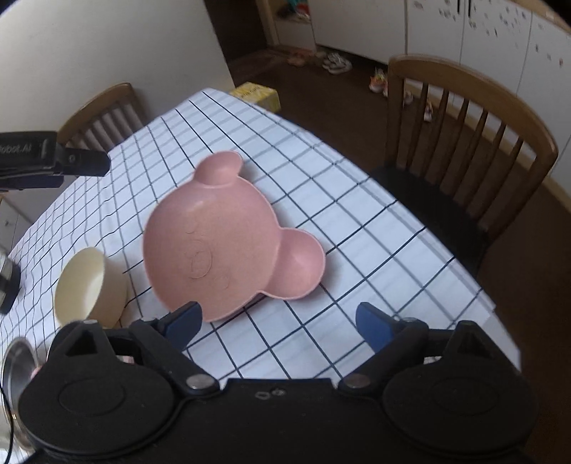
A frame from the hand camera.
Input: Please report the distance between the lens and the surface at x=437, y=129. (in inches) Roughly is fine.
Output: About 22 in.
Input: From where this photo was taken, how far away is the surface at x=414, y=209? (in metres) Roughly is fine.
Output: About 0.66 m.
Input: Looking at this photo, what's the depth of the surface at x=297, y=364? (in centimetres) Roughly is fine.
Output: About 23 cm.
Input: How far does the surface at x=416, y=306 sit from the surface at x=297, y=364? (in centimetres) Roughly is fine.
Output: About 13 cm.
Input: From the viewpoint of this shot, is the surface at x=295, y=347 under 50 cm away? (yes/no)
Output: Yes.
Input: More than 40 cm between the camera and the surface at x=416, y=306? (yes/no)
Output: No.
